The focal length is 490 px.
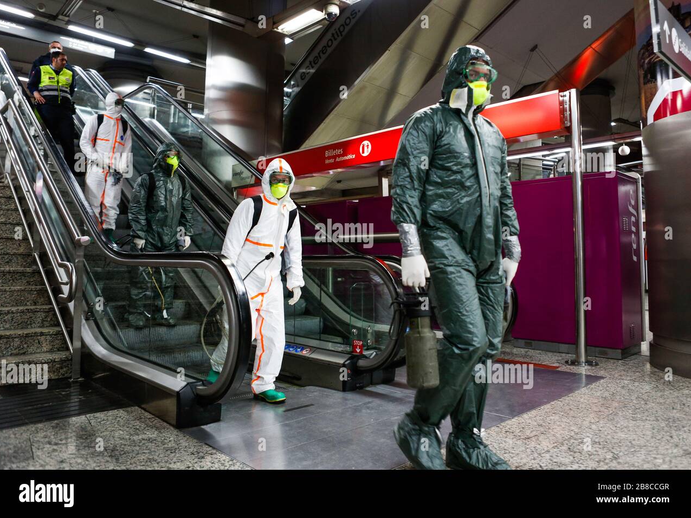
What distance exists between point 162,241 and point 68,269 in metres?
1.38

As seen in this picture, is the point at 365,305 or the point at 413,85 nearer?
the point at 365,305

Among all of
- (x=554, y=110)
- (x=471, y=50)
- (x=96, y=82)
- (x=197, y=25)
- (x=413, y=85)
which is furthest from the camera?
(x=197, y=25)

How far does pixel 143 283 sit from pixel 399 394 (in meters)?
2.24

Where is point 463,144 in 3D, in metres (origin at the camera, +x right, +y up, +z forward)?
(0.56, 0.55, 2.37)

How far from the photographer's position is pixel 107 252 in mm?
4061

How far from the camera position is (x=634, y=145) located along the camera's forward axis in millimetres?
15878

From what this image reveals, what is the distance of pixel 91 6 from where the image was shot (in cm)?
1283

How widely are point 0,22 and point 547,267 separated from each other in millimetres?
10985

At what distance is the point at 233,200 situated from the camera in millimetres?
7316

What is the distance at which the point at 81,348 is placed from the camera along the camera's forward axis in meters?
4.26

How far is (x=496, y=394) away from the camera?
12.9 ft

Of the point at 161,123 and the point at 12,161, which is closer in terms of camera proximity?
the point at 12,161

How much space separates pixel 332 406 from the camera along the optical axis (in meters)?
3.73

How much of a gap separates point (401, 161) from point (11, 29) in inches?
435

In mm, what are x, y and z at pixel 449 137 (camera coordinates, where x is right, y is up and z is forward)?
(497, 578, 2361)

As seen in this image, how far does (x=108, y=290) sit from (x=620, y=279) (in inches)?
204

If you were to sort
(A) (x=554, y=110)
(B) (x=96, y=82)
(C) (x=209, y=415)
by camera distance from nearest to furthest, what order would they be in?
(C) (x=209, y=415)
(A) (x=554, y=110)
(B) (x=96, y=82)

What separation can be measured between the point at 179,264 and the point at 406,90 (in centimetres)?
783

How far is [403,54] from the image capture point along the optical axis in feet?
30.2

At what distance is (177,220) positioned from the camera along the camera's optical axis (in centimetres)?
558

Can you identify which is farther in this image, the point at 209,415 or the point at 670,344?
the point at 670,344

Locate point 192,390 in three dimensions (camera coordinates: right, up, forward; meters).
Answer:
(-0.99, -0.85, 3.20)
